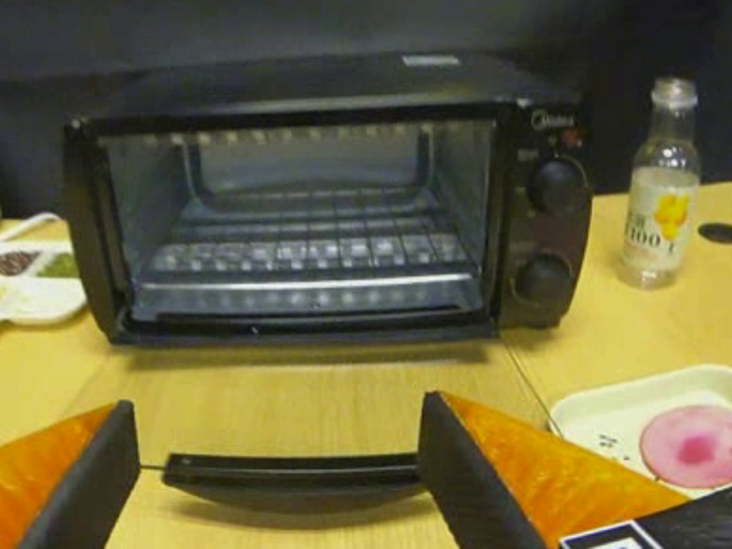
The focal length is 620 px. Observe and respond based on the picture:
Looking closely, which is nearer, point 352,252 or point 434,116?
point 434,116

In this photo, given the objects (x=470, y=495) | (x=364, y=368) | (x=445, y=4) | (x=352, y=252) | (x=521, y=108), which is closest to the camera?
(x=470, y=495)

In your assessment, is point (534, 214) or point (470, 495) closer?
point (470, 495)

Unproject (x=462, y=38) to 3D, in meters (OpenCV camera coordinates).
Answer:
(0.117, -0.297, 0.634)

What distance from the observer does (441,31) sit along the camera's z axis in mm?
628

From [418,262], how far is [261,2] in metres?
0.388

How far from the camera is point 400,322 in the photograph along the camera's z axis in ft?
1.308

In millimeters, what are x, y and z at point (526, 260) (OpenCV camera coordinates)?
(100, -7, 368)

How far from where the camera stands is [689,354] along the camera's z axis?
1.260ft

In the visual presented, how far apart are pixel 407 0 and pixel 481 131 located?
0.353 meters

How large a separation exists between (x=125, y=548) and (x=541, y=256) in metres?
0.299

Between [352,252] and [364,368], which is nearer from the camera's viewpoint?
[364,368]

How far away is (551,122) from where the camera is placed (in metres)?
0.322

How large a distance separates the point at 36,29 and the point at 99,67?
9.6 cm

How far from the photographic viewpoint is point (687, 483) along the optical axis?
0.273 meters

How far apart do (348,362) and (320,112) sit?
19.1 cm

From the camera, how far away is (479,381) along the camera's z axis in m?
0.385

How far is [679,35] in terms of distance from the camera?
0.656 metres

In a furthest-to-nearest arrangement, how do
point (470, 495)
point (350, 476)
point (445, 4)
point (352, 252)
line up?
point (445, 4)
point (352, 252)
point (350, 476)
point (470, 495)

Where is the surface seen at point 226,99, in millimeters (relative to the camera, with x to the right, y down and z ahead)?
(-84, -118, 342)

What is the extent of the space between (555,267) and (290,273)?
0.187 metres

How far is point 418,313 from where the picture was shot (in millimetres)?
396

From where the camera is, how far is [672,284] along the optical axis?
0.466 metres
